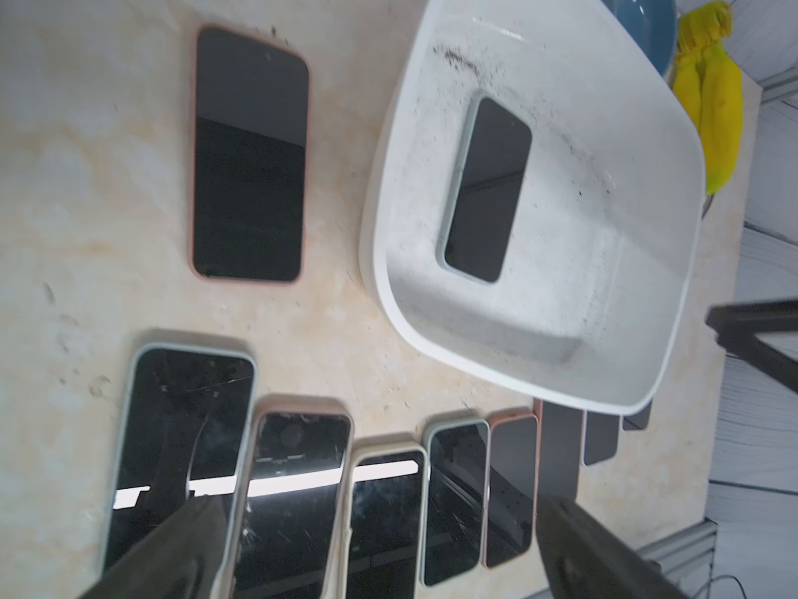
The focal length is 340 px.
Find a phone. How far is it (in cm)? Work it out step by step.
Position in the image: (251, 78)
Opposite edges: (194, 152), (306, 156)
Span in the image = √((306 - 194)² + (156 - 152)²) = 112 px
Actual span ≈ 7.2 cm
Depth = focal length × actual span / span in the image = 340 × 7.2 / 112 = 21.9 cm
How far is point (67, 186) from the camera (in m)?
0.192
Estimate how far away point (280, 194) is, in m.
0.241
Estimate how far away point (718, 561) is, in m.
0.606
